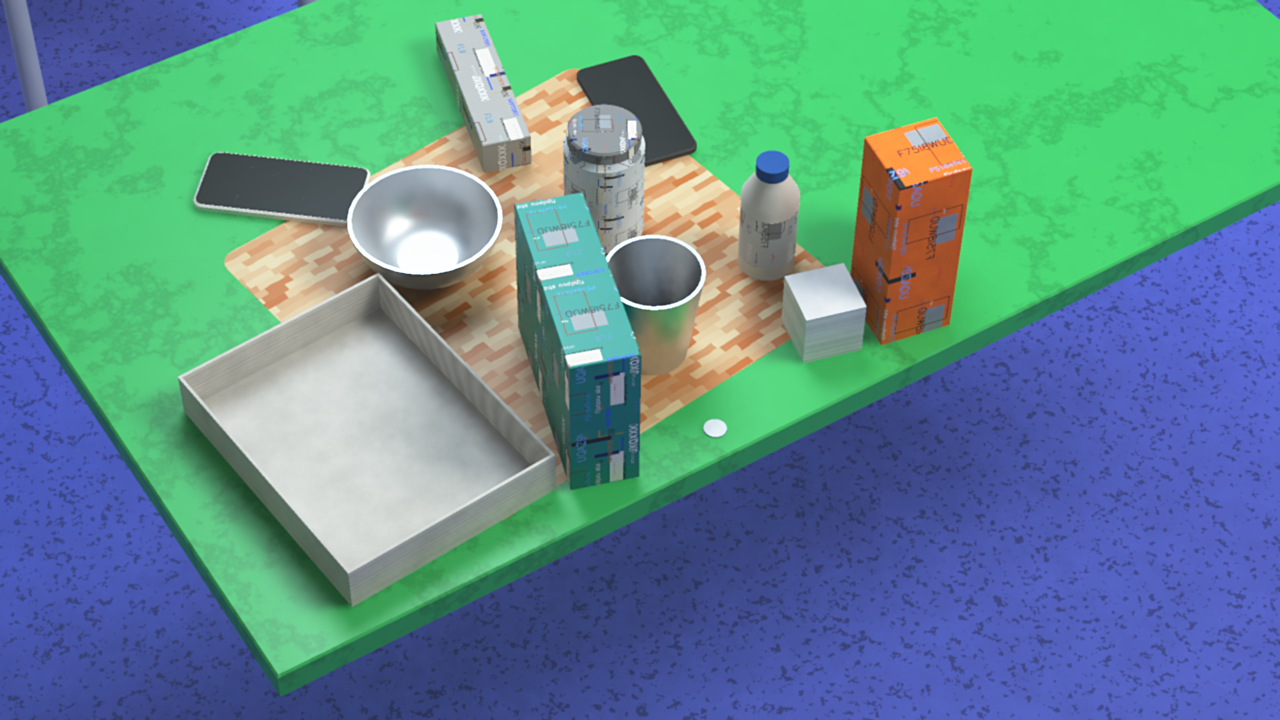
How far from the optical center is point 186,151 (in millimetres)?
2494

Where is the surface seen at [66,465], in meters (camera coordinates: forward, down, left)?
(3.154, 0.128, 0.698)

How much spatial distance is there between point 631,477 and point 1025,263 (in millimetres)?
450

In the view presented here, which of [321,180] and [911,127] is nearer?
[911,127]

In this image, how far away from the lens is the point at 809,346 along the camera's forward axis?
90.73 inches

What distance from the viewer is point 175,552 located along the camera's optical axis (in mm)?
3066

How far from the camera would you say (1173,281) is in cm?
338.6

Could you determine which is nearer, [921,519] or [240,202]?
[240,202]

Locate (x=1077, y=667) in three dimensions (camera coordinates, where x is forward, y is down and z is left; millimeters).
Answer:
(2970, 353, -502)

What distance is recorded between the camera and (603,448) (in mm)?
2187

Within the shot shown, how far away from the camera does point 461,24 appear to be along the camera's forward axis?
2568 mm

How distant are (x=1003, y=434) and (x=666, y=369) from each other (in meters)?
1.001

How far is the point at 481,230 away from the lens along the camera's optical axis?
94.40 inches

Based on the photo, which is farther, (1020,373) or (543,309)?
(1020,373)

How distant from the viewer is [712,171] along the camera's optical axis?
2.485 m

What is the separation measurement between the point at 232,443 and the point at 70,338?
0.231 m

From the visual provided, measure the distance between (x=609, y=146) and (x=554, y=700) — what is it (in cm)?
84.4
